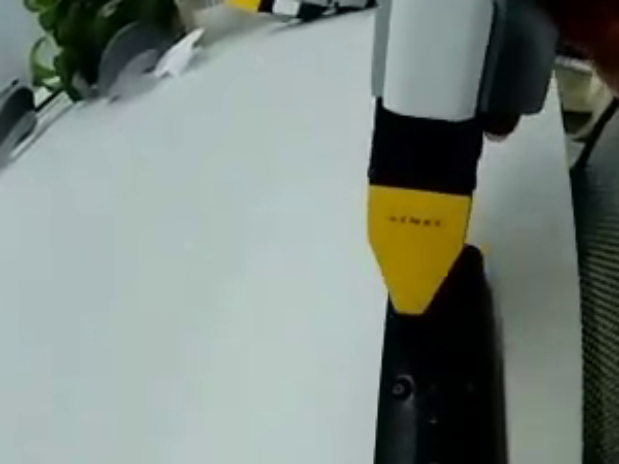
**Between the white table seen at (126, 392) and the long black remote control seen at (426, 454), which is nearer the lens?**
The long black remote control.

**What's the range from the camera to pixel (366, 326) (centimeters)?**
Roughly 16.4 cm from the viewpoint.

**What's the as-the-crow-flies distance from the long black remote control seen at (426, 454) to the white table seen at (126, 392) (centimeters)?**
About 13.5 cm.

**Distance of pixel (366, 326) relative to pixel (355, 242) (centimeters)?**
About 4.7 cm.

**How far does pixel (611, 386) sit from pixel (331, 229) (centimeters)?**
The distance is about 14.2 cm.

